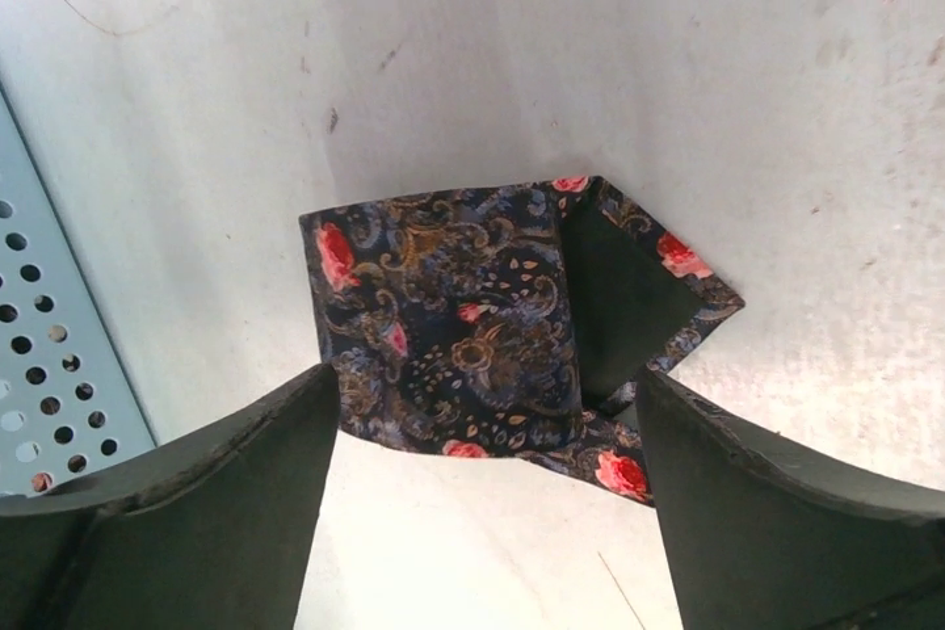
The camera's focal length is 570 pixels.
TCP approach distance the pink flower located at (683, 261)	1.4 in.
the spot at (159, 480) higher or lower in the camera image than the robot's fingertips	Lower.
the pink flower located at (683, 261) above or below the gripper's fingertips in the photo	Above.
